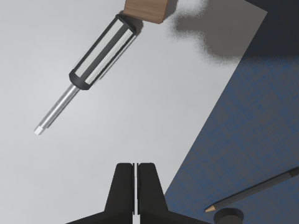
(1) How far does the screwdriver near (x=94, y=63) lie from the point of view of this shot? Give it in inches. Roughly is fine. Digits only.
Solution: 7
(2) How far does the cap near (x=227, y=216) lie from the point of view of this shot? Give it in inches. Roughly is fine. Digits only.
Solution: 10
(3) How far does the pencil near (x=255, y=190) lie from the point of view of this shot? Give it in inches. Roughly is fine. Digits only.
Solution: 10
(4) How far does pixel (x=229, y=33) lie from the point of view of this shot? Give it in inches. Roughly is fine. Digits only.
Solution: 8
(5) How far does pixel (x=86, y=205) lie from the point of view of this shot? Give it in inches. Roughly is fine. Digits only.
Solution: 10
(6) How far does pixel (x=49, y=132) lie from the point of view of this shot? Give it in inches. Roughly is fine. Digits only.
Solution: 9
